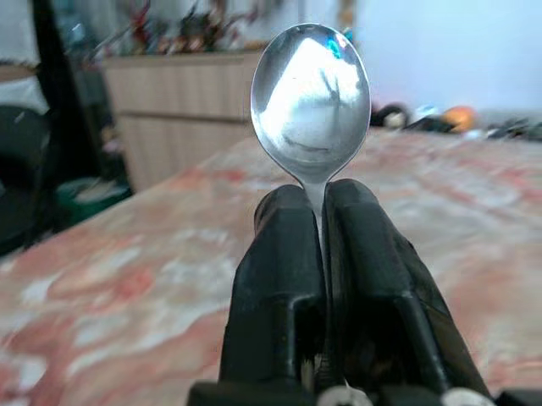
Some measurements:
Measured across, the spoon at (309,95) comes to 4.1 cm.
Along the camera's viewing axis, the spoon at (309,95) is 11.1 cm out.
